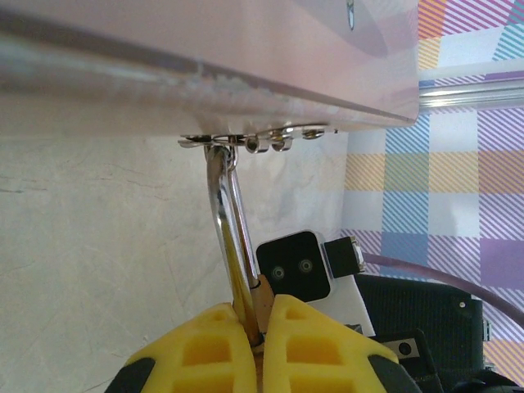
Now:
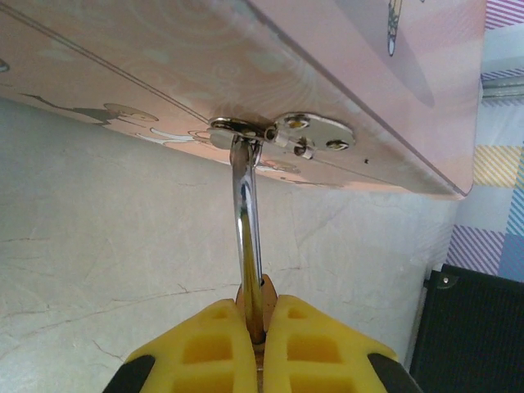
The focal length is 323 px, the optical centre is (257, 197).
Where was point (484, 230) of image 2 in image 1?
[365, 231]
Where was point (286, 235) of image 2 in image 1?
[163, 298]
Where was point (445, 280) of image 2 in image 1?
hidden
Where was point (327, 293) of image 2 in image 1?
hidden
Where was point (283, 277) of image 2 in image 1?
hidden
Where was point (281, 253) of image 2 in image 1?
[159, 322]
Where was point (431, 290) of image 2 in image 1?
hidden
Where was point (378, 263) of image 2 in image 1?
hidden
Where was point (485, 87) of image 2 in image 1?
hidden
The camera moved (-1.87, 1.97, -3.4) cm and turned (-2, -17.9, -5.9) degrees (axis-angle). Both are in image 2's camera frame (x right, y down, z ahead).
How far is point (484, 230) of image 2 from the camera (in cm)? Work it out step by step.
In image 1: (365, 231)
Lens distortion: small
Corrected for the turn = (365, 231) rotated by (2, 17.9, 5.9) degrees = (489, 243)
Shift in y = 243 - 230 = 13 px
Pixels from centre = 243 - 197 = 46 px
Depth = (focal length * move down - pixels from centre * move ahead) / shift = (323 * 1.97 - 46 * (-3.4)) / 13 = (636.31 - (-156.4)) / 13 = 792.71 / 13 = 61.0 cm
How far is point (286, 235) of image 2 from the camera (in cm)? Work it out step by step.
In image 1: (163, 298)
Lens distortion: small
Corrected for the turn = (163, 298) rotated by (2, 17.9, 5.9) degrees = (258, 277)
Shift in y = 277 - 235 = 42 px
Pixels from centre = 277 - 197 = 80 px
Depth = (focal length * move down - pixels from centre * move ahead) / shift = (323 * 1.97 - 80 * (-3.4)) / 42 = (636.31 - (-272)) / 42 = 908.31 / 42 = 21.6 cm
